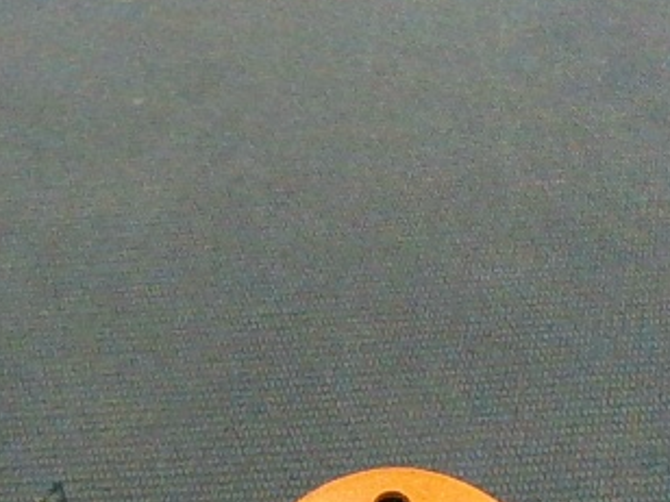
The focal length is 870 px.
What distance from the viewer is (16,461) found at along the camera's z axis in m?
0.216

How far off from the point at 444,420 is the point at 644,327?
0.063 m

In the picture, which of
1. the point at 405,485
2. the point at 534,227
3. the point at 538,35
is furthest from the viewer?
the point at 538,35

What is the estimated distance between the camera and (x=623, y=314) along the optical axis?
0.241 meters

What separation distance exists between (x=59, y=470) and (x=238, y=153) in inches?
4.99

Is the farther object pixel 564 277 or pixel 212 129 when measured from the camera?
pixel 212 129

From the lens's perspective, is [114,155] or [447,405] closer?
[447,405]

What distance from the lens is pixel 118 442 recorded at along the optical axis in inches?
8.60

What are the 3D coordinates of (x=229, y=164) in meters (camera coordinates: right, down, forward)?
(-0.035, -0.028, 0.294)

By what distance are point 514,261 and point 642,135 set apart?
0.248 feet

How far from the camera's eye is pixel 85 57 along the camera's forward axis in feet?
1.132

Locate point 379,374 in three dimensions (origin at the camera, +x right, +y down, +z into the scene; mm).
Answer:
(12, 33, 229)

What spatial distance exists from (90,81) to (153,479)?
178 mm

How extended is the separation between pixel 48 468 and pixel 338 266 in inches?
3.88

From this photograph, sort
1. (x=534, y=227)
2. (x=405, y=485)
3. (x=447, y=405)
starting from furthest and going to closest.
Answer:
(x=534, y=227)
(x=447, y=405)
(x=405, y=485)

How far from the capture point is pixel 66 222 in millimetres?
278

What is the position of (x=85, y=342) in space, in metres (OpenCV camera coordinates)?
(-0.070, 0.026, 0.242)

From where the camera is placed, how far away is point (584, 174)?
0.926 feet

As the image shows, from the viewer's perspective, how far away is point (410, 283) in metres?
0.251

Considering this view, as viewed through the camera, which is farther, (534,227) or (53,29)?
(53,29)

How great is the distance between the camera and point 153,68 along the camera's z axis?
0.338 metres

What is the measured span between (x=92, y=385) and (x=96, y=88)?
140 millimetres

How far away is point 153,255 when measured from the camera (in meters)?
0.264
